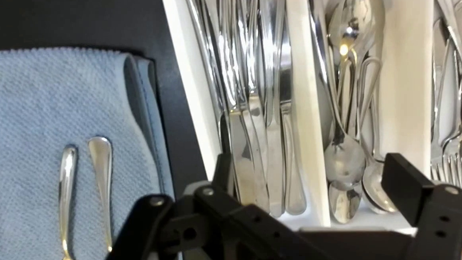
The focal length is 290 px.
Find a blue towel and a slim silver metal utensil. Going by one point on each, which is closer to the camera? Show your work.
Blue towel: pixel (76, 92), depth ≈ 25.3 cm
Slim silver metal utensil: pixel (296, 204), depth ≈ 30.4 cm
Depths: 25.3 < 30.4
Answer: blue towel
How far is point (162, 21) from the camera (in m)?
0.25
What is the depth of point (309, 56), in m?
0.22
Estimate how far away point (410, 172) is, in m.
0.14
